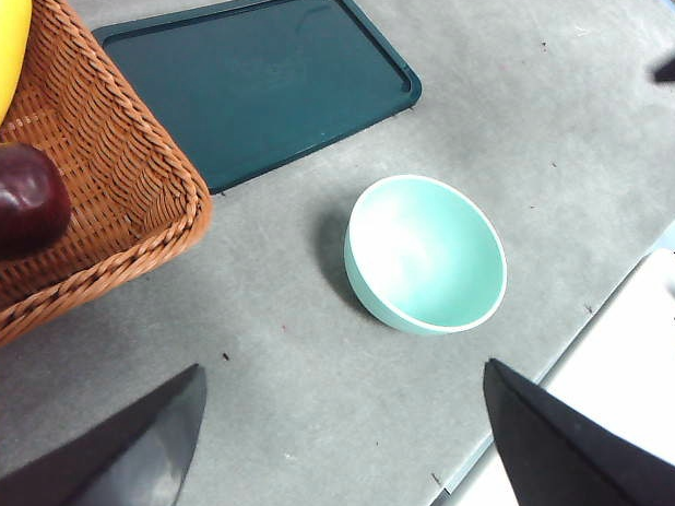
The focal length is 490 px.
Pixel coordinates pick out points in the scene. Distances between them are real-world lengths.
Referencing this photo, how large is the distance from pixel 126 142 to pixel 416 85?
0.956ft

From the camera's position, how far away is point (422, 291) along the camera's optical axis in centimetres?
39.1

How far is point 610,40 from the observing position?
2.235 feet

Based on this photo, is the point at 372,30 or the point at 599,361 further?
the point at 372,30

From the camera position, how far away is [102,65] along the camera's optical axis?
0.31 m

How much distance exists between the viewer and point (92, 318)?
30.3 centimetres

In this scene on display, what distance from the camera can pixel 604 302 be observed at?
1.492 ft

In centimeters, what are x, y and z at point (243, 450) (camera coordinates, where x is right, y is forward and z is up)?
(-5.6, 29.7, -11.8)

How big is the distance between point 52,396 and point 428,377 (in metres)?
0.24

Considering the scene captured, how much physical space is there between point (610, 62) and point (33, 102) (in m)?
0.66

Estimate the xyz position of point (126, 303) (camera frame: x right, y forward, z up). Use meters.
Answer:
(-0.132, 0.313, -0.031)

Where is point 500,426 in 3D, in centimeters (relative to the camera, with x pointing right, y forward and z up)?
(3.6, 10.9, -3.8)

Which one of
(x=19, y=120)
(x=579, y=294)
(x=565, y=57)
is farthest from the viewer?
(x=565, y=57)

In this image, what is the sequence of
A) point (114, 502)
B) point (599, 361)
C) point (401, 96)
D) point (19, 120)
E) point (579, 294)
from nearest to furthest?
point (114, 502), point (19, 120), point (599, 361), point (579, 294), point (401, 96)

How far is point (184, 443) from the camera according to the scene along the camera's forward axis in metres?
0.11

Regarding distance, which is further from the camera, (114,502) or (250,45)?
(250,45)

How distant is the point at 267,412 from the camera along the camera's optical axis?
1.022 feet

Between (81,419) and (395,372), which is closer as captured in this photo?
(81,419)

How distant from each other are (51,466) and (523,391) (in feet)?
0.28

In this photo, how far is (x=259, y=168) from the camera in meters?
0.38

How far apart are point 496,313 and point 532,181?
16.2cm

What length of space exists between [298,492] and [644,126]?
1.956 feet

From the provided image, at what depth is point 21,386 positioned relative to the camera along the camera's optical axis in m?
0.28
